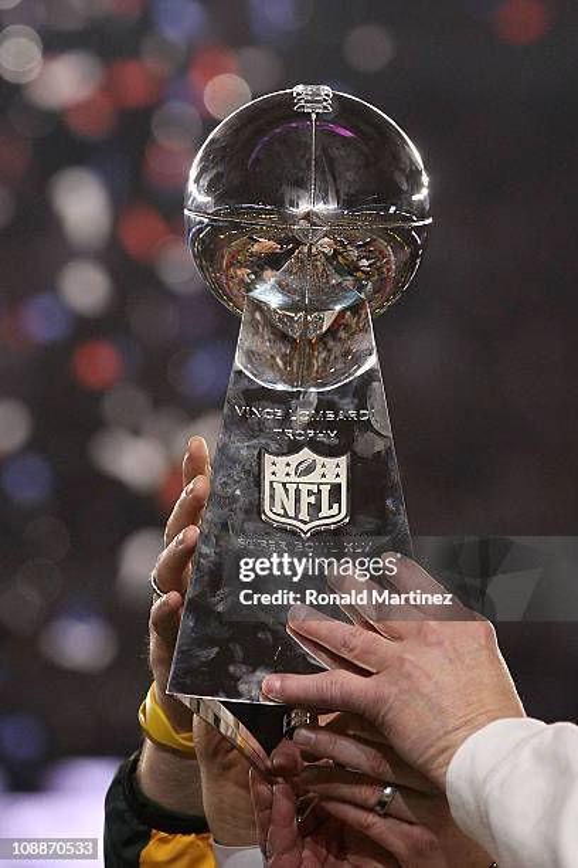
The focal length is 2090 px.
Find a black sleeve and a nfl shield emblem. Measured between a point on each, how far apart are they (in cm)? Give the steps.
Black sleeve: at (138, 819), depth: about 196.1 cm
Nfl shield emblem: at (305, 491), depth: about 156.4 cm
Difference in the image plane: about 35.4 cm
Depth difference = 196.1 - 156.4 = 39.7 cm
Distance = sqrt(difference in the image plane^2 + depth difference^2) = sqrt(35.4^2 + 39.7^2) = 53.2 cm
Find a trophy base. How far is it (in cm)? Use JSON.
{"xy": [244, 726], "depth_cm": 160.3}
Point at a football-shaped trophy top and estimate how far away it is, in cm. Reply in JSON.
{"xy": [309, 204], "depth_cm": 154.5}
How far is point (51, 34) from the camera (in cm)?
240.2
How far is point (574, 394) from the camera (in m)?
2.362
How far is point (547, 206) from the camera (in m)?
2.371
